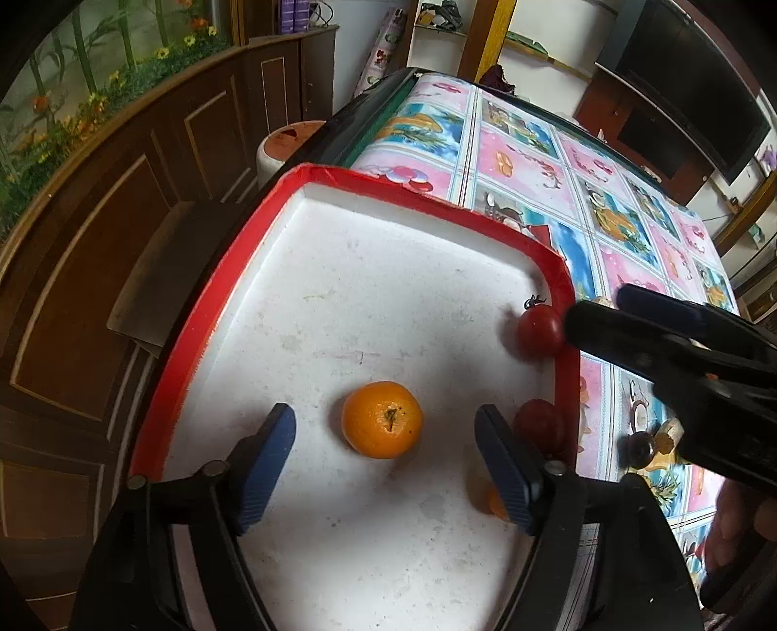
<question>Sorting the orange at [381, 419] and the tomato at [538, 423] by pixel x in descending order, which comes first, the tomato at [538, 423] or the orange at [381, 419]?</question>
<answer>The tomato</answer>
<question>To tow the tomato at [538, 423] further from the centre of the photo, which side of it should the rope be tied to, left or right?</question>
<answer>Right</answer>
